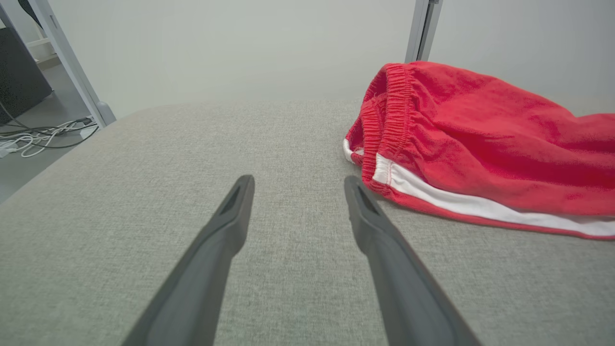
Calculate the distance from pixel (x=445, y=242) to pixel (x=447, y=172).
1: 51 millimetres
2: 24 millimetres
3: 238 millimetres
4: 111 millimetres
1: 51 millimetres
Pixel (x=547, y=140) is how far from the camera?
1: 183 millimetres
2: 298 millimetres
1: 183 millimetres
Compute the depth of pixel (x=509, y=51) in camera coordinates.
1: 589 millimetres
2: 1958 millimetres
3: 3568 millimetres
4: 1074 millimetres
1: 589 millimetres
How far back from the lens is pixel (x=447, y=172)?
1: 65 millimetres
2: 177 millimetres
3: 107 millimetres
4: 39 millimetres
2: 177 millimetres
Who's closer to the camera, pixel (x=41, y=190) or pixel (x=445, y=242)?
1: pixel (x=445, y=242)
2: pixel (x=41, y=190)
1: pixel (x=445, y=242)
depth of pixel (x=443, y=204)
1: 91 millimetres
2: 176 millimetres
2: 176 millimetres
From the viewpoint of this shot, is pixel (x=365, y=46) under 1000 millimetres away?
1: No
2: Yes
2: Yes
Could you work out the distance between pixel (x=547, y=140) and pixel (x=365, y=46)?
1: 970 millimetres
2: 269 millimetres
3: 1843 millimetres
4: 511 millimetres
4: 511 millimetres
